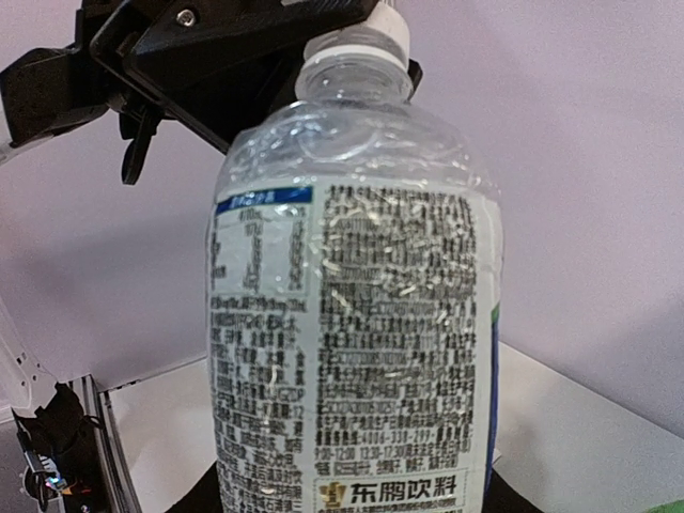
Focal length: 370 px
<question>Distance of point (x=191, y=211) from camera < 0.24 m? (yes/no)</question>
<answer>no</answer>
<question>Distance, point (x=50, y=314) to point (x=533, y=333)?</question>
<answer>about 0.902 m</answer>
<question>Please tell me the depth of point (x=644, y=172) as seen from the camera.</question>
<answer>about 0.412 m</answer>
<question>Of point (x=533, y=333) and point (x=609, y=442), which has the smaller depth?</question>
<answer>point (x=609, y=442)</answer>
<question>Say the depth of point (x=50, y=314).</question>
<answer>about 0.497 m</answer>
